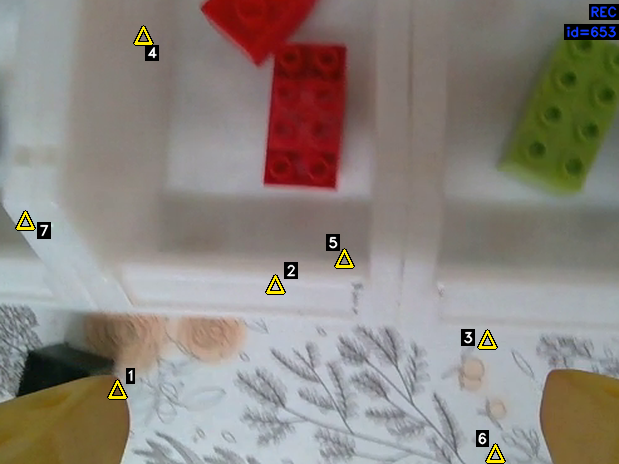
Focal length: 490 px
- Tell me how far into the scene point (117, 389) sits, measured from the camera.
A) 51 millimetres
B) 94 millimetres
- B) 94 millimetres
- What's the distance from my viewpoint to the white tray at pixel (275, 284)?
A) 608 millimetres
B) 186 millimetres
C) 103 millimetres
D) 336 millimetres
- B) 186 millimetres
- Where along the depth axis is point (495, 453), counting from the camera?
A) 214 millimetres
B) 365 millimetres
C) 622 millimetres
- A) 214 millimetres
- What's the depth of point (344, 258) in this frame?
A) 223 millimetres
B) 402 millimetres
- A) 223 millimetres
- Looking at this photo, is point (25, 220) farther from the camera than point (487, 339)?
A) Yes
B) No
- B) No
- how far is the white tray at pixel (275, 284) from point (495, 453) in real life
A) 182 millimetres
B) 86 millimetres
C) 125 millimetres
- C) 125 millimetres
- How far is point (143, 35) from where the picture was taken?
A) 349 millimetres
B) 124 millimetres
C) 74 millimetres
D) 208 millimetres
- D) 208 millimetres
